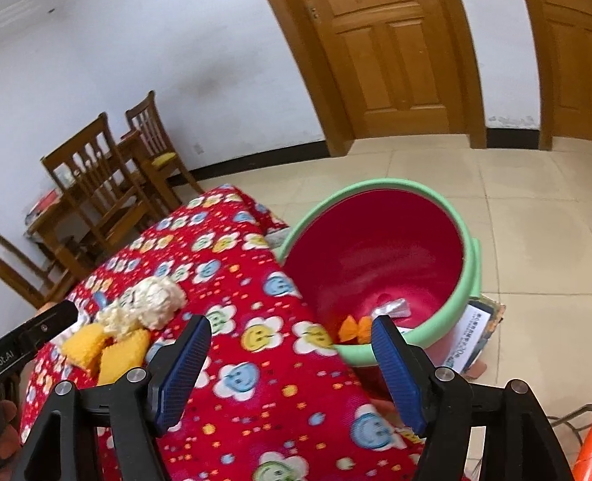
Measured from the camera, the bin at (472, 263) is 229 mm away.
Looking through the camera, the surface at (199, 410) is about 183 mm away.
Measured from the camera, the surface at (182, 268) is 347 mm away.
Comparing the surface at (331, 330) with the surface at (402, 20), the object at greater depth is the surface at (402, 20).
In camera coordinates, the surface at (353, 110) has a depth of 1652 mm.
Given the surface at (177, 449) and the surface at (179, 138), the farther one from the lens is the surface at (179, 138).
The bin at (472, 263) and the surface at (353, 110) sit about 1685 mm from each other.
